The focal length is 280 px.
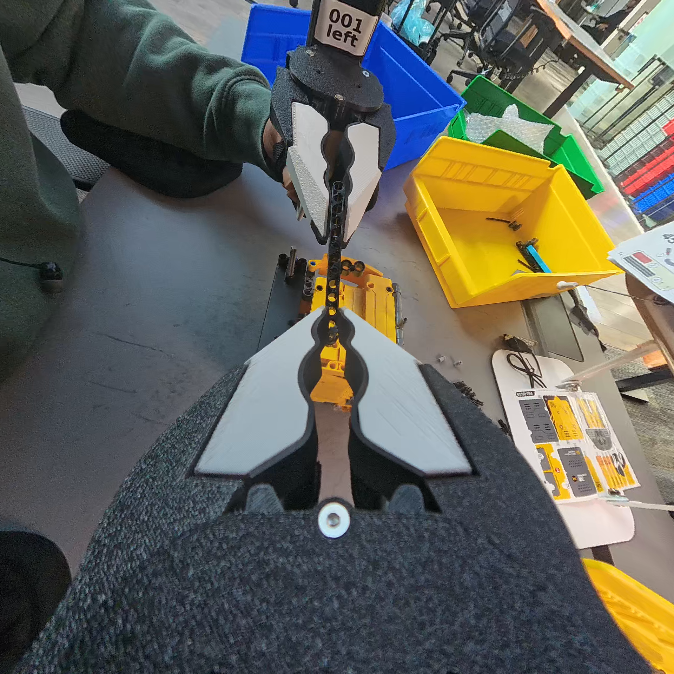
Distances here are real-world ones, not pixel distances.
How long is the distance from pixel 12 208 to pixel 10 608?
226mm

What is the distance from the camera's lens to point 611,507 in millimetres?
341

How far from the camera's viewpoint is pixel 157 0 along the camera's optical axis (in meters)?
1.711

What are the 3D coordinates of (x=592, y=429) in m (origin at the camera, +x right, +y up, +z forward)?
(0.345, -0.125, 0.382)

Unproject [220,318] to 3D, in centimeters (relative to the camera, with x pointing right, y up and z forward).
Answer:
(-11.0, 1.7, 26.7)

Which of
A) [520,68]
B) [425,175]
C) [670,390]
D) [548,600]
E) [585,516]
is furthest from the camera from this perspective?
[520,68]

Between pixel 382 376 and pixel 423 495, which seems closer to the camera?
pixel 423 495

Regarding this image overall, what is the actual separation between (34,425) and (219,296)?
158mm

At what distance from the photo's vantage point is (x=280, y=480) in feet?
0.225

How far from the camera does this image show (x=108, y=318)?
23.1 cm

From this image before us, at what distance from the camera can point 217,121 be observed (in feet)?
0.863

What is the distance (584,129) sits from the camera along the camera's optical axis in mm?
4068

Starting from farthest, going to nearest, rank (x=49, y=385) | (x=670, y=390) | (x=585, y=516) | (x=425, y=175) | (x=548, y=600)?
1. (x=670, y=390)
2. (x=425, y=175)
3. (x=585, y=516)
4. (x=49, y=385)
5. (x=548, y=600)

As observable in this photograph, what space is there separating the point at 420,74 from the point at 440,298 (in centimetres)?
41.6

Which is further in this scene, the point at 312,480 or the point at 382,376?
the point at 312,480

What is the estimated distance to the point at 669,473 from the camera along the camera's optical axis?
1548 mm

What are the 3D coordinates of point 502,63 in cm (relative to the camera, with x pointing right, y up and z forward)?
(153.9, 254.7, 263.5)

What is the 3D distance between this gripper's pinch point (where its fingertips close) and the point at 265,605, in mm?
124

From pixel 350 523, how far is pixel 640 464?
1.890 feet

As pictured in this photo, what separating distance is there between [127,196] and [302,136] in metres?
0.214

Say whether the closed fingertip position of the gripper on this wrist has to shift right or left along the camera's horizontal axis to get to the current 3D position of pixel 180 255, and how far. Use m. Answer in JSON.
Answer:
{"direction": "left", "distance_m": 0.154}

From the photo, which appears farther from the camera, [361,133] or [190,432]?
[361,133]

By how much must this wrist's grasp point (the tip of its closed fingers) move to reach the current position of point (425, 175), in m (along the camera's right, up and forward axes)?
(0.128, 0.219, 0.255)

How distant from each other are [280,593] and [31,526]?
227 millimetres

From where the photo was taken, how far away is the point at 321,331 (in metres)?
0.120

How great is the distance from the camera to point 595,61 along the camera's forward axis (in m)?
2.184

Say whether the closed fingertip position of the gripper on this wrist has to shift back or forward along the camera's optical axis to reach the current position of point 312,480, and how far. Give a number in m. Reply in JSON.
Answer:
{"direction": "forward", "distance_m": 0.083}
